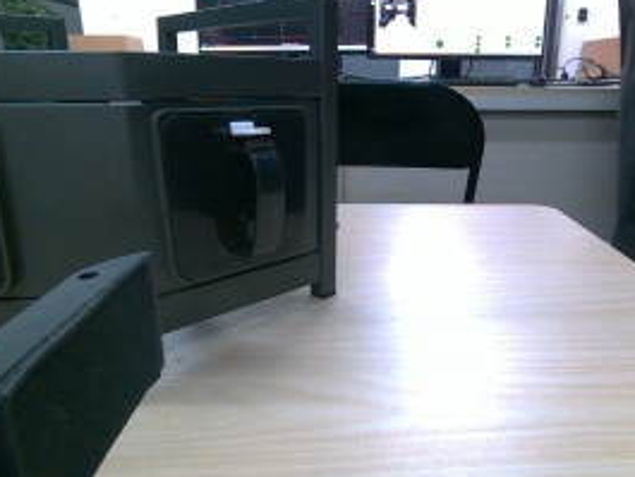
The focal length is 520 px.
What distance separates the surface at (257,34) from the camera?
About 187.8 cm.

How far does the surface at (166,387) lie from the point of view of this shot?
About 19.3 cm.

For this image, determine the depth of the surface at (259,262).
About 23.1 cm.

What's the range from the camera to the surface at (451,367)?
About 20.0 cm.

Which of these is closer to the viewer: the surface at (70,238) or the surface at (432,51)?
The surface at (70,238).

